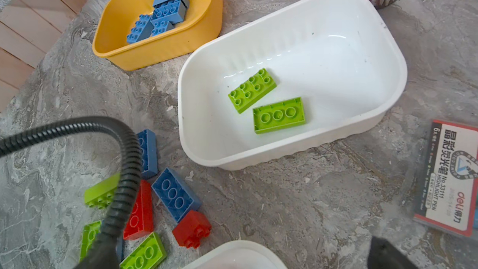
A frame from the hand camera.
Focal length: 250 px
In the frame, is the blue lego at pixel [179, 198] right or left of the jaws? left
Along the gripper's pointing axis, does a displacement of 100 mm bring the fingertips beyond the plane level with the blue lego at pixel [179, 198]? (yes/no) No.
